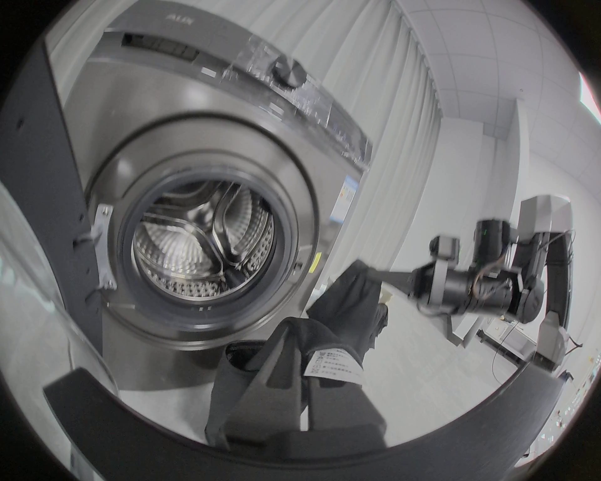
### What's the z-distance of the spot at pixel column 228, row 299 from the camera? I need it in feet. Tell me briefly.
Maybe 1.3 ft.

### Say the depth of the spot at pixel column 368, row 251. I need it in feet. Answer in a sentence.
I'd estimate 5.1 ft.

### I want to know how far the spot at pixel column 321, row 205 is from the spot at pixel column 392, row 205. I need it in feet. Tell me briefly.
Close to 4.8 ft.

